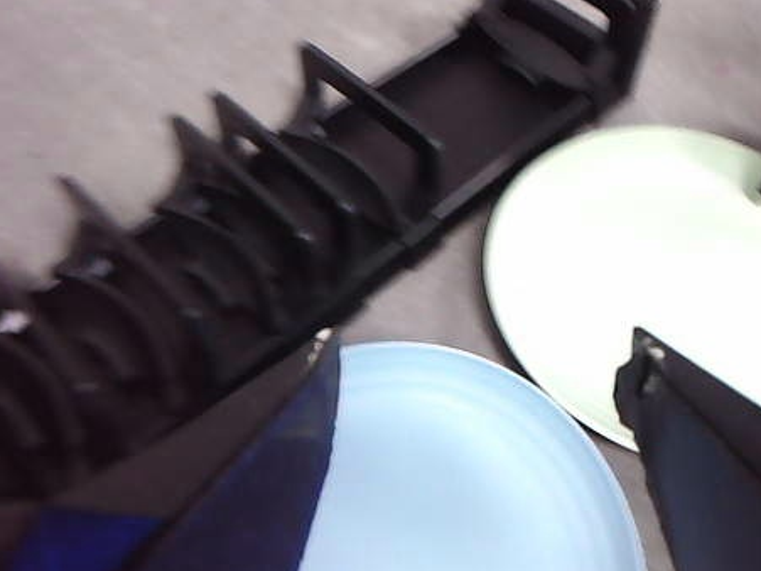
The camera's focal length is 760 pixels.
Give me the fingertip distance to the blue plate located at (x=469, y=495).
=> 23.1cm from the fingertips.
